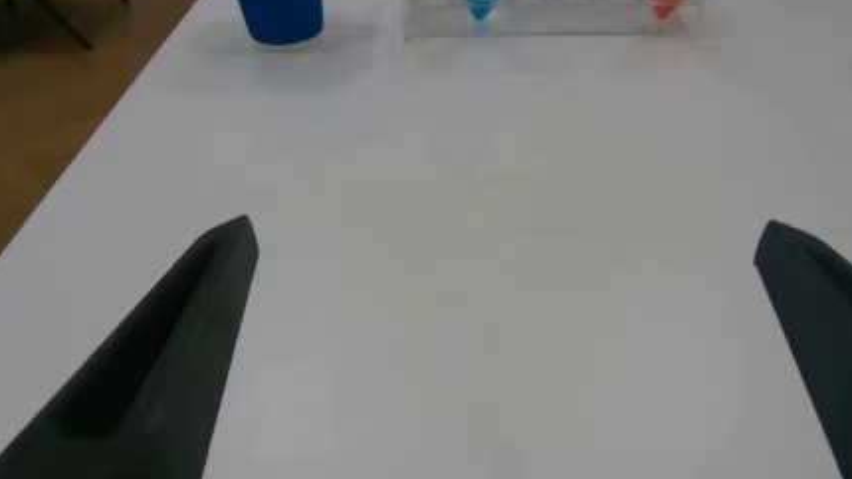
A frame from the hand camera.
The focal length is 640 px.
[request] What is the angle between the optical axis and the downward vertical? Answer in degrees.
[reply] 48
